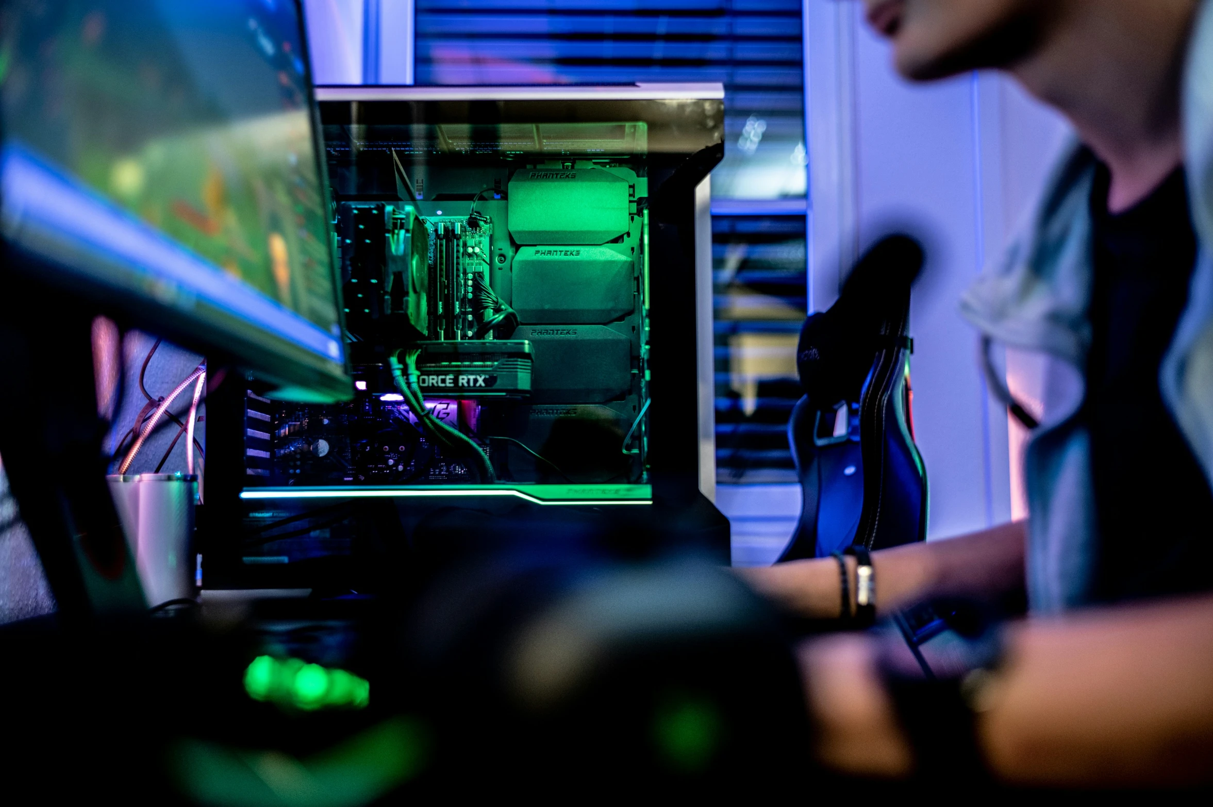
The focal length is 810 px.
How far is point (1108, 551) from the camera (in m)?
0.456
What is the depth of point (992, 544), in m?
0.595
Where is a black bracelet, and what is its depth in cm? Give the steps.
Pixel: (864, 585)
Edges: (859, 544), (867, 626)
Span in pixels = √((867 - 859)² + (626 - 544)²) = 82 px
Actual span ≈ 5.9 cm
Depth = focal length × actual span / span in pixels = 810 × 5.9 / 82 = 58.3 cm
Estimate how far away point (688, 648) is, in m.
0.318
